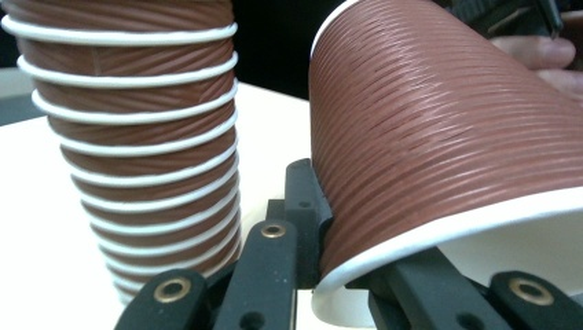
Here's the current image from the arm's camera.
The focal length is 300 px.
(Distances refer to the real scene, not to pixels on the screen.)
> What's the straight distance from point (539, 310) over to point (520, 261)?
0.087 metres
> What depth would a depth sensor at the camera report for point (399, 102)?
0.080 metres
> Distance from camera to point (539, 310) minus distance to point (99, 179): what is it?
-0.073 metres
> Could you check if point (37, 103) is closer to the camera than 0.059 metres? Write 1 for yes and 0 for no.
0
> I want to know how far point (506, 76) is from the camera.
0.077 metres
